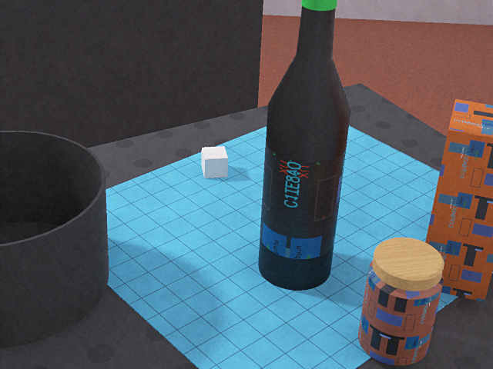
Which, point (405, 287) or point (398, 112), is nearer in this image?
point (405, 287)

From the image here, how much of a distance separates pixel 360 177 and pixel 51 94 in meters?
0.580

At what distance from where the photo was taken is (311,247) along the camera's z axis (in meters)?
0.751

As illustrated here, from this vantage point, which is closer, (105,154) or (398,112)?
(105,154)

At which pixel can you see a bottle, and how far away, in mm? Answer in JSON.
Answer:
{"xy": [304, 158], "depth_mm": 696}

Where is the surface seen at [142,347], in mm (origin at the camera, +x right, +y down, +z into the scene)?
(-94, 148, 706)

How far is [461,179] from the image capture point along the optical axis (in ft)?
2.340

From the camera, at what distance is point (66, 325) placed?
28.27 inches

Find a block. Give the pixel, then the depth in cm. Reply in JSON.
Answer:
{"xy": [214, 162], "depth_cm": 93.8}

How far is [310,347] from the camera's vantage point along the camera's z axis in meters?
0.713

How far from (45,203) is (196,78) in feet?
2.073

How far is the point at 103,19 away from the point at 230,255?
0.603 m

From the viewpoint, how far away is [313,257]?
0.760m

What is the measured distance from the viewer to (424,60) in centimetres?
358.2

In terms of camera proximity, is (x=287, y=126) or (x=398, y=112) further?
(x=398, y=112)

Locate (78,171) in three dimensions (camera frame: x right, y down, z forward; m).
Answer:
(-0.172, -0.014, 0.795)

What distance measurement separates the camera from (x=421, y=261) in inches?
25.92

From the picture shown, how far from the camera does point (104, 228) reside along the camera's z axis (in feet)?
2.412
